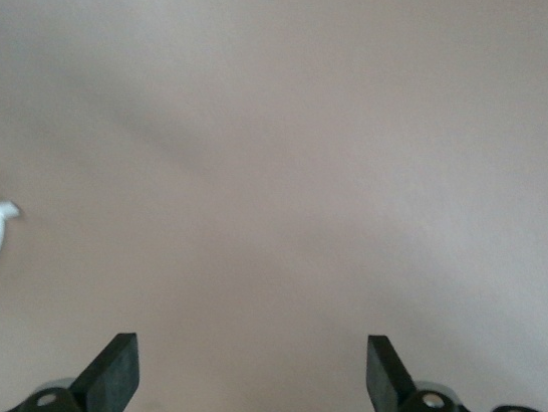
How far is the surface at (148, 65) from where the picture was taken? [cm] Its depth is about 37.5 centimeters.
distance camera the surface at (222, 225)
[cm] The depth is 40.8 centimeters.
Estimate depth: the surface at (118, 7). [cm] The camera is 36.4 centimeters from the surface at (118, 7).
Estimate the distance from the camera to the surface at (154, 402). [cm] Its depth is about 45.4 centimeters.
From this vantage point, how far off is the surface at (59, 353)? [cm] The depth is 44.0 centimeters.
What is the distance between the surface at (148, 65) and the surface at (339, 378), measured point to point? [cm] Straight line: 39.6 centimeters.
